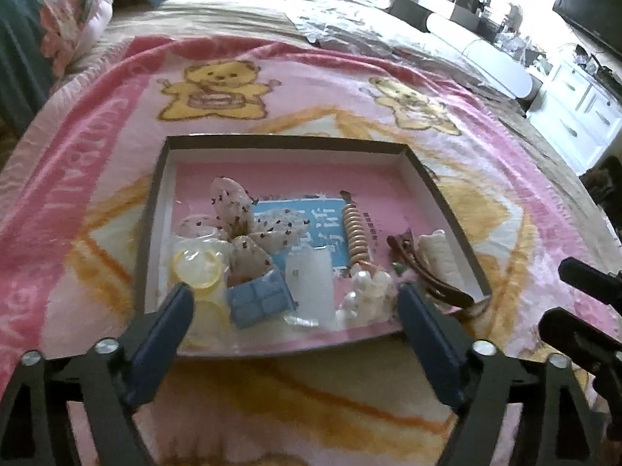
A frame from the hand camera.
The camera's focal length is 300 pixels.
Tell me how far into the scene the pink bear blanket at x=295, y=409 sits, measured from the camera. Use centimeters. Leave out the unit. 17.7
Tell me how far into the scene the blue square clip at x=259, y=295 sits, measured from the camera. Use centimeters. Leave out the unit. 20.1
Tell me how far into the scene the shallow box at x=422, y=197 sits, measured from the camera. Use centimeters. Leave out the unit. 33.8
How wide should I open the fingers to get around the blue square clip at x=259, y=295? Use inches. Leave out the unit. 1.2
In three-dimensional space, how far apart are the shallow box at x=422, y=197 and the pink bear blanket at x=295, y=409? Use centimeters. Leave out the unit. 27.5
